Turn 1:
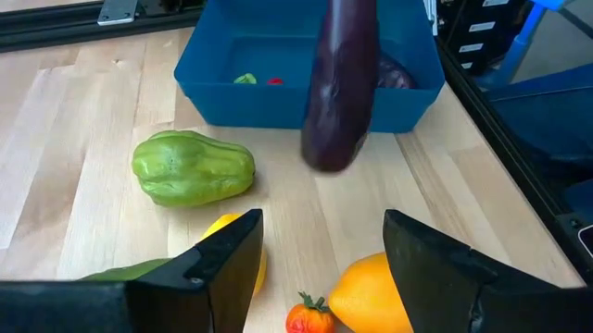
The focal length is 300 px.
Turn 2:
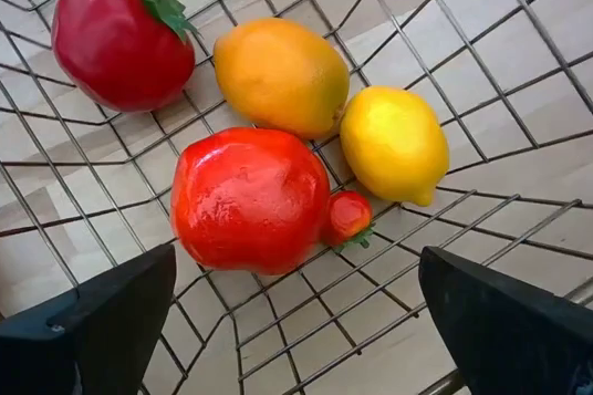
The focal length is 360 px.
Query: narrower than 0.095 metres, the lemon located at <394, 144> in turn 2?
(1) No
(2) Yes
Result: (2) Yes
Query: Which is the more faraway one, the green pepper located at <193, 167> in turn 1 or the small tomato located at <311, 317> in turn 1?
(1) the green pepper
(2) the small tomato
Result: (1) the green pepper
